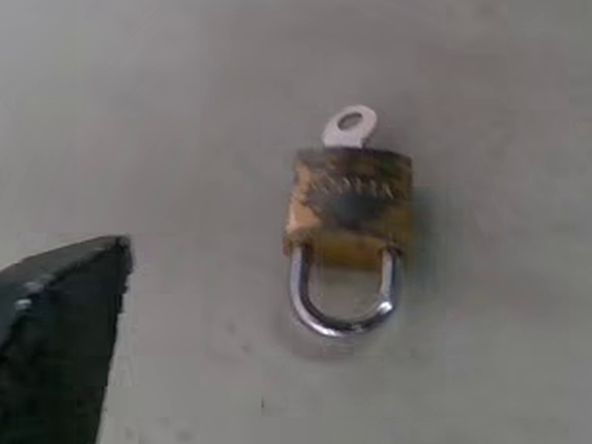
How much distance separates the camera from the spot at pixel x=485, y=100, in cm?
17.2 centimetres
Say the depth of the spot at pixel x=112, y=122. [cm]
16.9 centimetres
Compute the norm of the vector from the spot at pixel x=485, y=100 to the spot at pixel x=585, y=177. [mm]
30 millimetres
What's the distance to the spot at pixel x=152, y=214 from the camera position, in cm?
15.3 centimetres
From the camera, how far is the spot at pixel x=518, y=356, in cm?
13.2 centimetres
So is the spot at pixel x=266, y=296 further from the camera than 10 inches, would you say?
no
